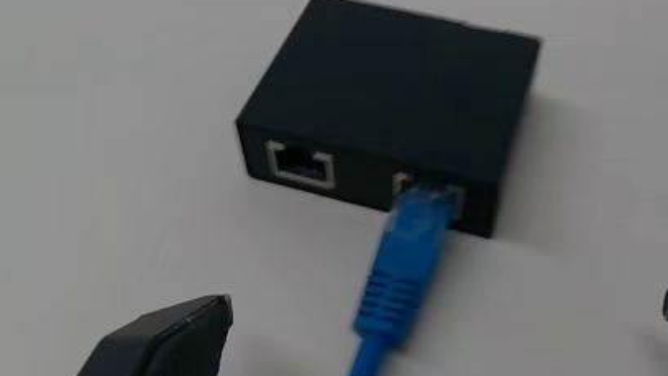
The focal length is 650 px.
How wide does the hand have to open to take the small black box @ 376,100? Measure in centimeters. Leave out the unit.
5.2

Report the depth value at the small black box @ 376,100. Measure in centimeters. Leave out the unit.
12.9

